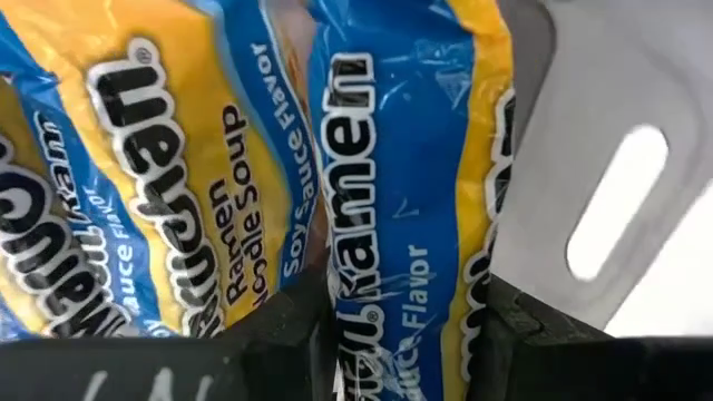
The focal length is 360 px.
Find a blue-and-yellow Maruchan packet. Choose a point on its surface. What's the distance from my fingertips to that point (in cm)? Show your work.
Where the fingertips would meet: at (393, 266), depth ≈ 11.0 cm
Blue-and-yellow Maruchan packet: at (390, 167), depth ≈ 6.0 cm
Forward = object depth − fingertip depth = 6.0 − 11.0 = -5.0 cm
Right of the fingertips ≈ -0.5 cm
Down from the fingertips ≈ -2.5 cm
Total distance = √(forward² + right² + down²) = √((-5.0)² + (-0.5)² + (-2.5)²) = 5.6 cm
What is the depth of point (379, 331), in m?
0.07
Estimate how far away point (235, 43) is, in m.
0.08
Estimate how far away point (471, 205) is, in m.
0.06
